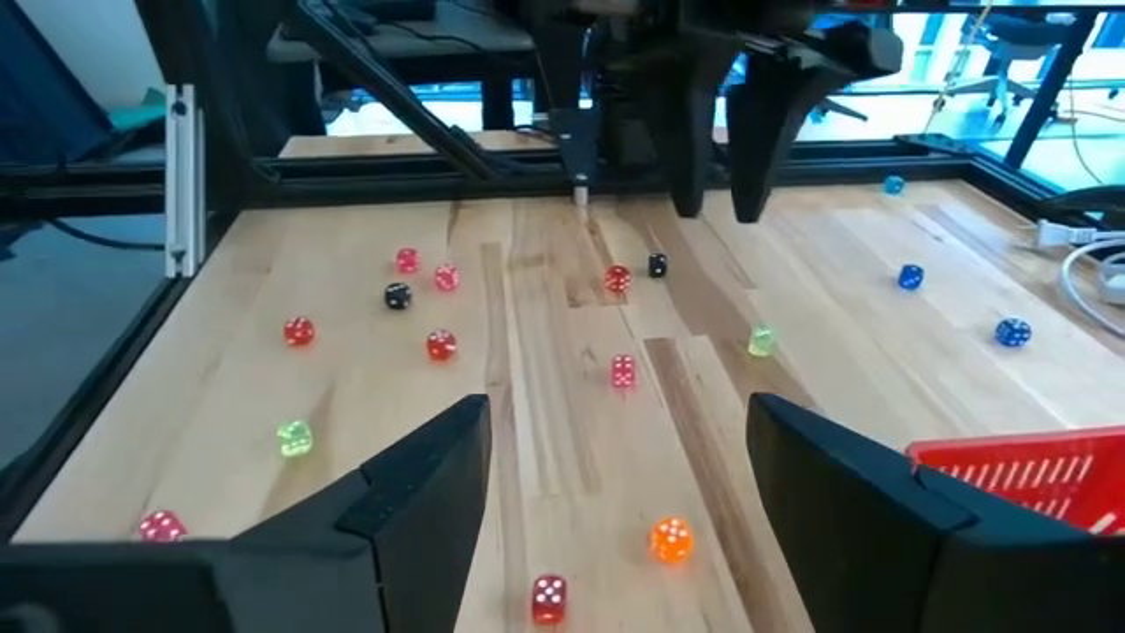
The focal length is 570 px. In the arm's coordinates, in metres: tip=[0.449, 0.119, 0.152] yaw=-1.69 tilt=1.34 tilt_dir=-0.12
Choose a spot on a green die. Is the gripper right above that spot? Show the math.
Green die: pixel (294, 433)
Spot straight below the gripper: below the image
Offset right in the image ≈ -0.157 m
Offset up in the image ≈ 0.128 m
Image right, in the arm's axes = (cos(yaw), sin(yaw)) = (cos(-1.69), sin(-1.69)) = (-0.119, -0.993)
Image up, in the arm's axes = (-sin(yaw), cos(yaw)) = (0.993, -0.119)
Move = offset right * image right + offset up * image up = -0.157 * (-0.119, -0.993) + 0.128 * (0.993, -0.119) = (0.146, 0.141) m
New position = tip + move = (0.449, 0.119) + (0.146, 0.141) = (0.595, 0.260) m
Length of the move = sqrt(0.146^2 + 0.141^2) = 0.203 m
Lined up (within 0.02 m)? 0.203 >= 0.02, so no
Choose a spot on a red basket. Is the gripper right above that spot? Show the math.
Red basket: pixel (1052, 472)
Spot straight below the gripper: below the image
Offset right in the image ≈ 0.195 m
Offset up in the image ≈ 0.086 m
Image right, in the arm's axes = (cos(yaw), sin(yaw)) = (cos(-1.69), sin(-1.69)) = (-0.119, -0.993)
Image up, in the arm's axes = (-sin(yaw), cos(yaw)) = (0.993, -0.119)
Move = offset right * image right + offset up * image up = 0.195 * (-0.119, -0.993) + 0.086 * (0.993, -0.119) = (0.062, -0.204) m
New position = tip + move = (0.449, 0.119) + (0.062, -0.204) = (0.511, -0.085) m
Length of the move = sqrt(0.062^2 + (-0.204)^2) = 0.213 m
Lined up (within 0.02 m)? 0.213 >= 0.02, so no
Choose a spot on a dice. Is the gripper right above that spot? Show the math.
Dice: pixel (396, 296)
Spot straight below the gripper: below the image
Offset right in the image ≈ -0.135 m
Offset up in the image ≈ 0.250 m
Image right, in the arm's axes = (cos(yaw), sin(yaw)) = (cos(-1.69), sin(-1.69)) = (-0.119, -0.993)
Image up, in the arm's axes = (-sin(yaw), cos(yaw)) = (0.993, -0.119)
Move = offset right * image right + offset up * image up = -0.135 * (-0.119, -0.993) + 0.250 * (0.993, -0.119) = (0.264, 0.104) m
New position = tip + move = (0.449, 0.119) + (0.264, 0.104) = (0.713, 0.223) m
Length of the move = sqrt(0.264^2 + 0.104^2) = 0.284 m
Lined up (within 0.02 m)? 0.284 >= 0.02, so no
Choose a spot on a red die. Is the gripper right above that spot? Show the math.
Red die: pixel (549, 591)
Spot straight below the gripper: below the image
Offset right in the image ≈ -0.024 m
Offset up in the image ≈ 0.047 m
Image right, in the arm's axes = (cos(yaw), sin(yaw)) = (cos(-1.69), sin(-1.69)) = (-0.119, -0.993)
Image up, in the arm's axes = (-sin(yaw), cos(yaw)) = (0.993, -0.119)
Move = offset right * image right + offset up * image up = -0.024 * (-0.119, -0.993) + 0.047 * (0.993, -0.119) = (0.050, 0.018) m
New position = tip + move = (0.449, 0.119) + (0.050, 0.018) = (0.499, 0.137) m
Length of the move = sqrt(0.050^2 + 0.018^2) = 0.053 m
Lined up (within 0.02 m)? 0.053 >= 0.02, so no
